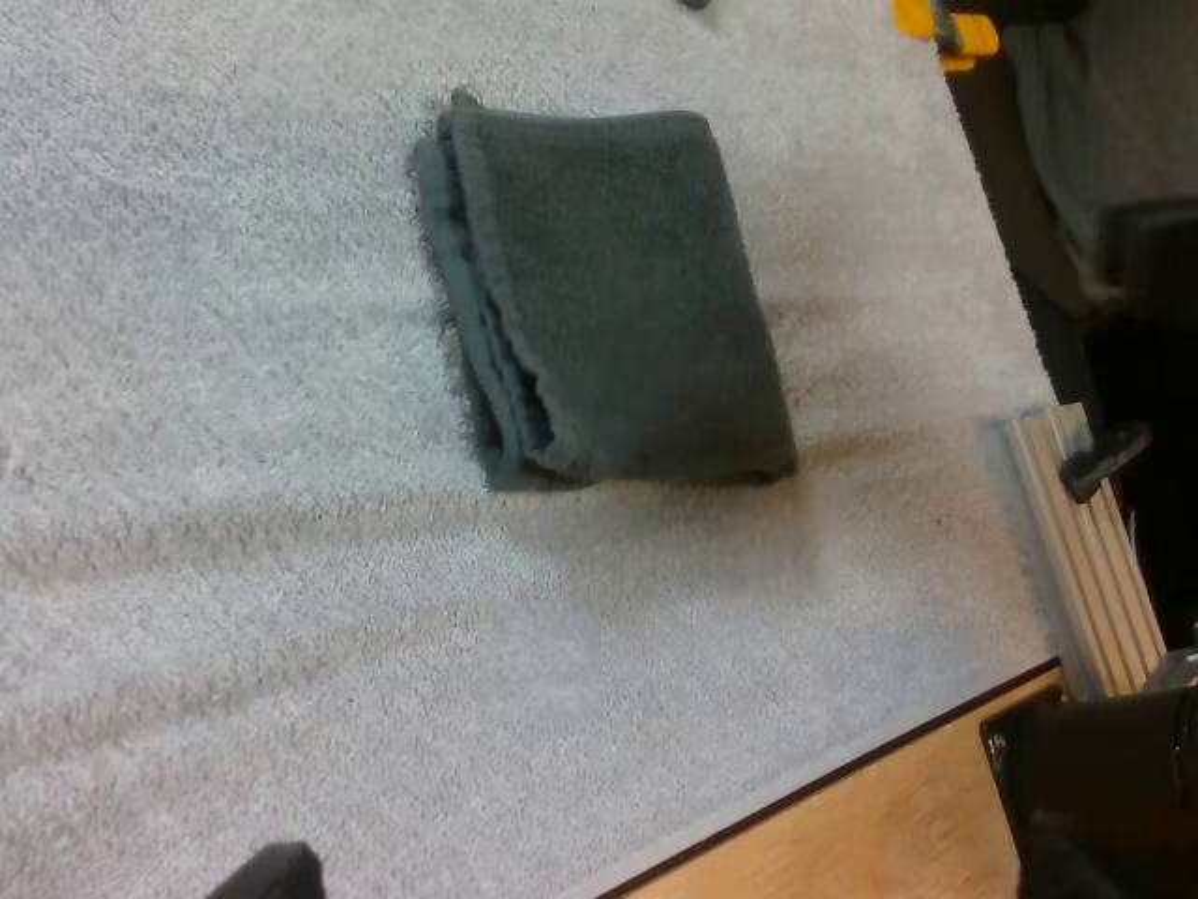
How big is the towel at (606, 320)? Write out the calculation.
Actual size ~ 13.2 cm
Opposite edges: (558, 119), (644, 478)
Size in pixels = sqrt((644 - 558)**2 + (478 - 119)**2) = 369 px
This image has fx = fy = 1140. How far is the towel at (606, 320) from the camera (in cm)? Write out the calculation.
Distance from the camera = focal length * actual size / size in pixels = 1140 * 13.2 / 369 = 40.8 cm
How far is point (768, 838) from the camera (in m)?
0.42
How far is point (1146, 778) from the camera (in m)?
0.45
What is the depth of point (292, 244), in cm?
33.0
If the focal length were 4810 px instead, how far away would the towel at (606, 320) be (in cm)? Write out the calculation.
Distance from the camera = focal length * actual size / size in pixels = 4810 * 13.2 / 369 = 172.1 cm
